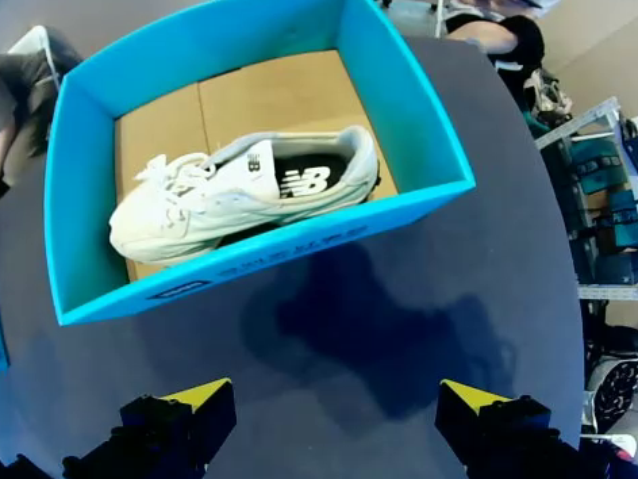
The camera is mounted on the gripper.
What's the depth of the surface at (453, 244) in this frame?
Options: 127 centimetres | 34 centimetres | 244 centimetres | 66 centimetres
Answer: 34 centimetres
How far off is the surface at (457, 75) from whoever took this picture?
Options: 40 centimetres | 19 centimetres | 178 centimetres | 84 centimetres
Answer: 40 centimetres
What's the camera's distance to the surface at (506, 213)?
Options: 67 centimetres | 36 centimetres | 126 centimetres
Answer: 36 centimetres
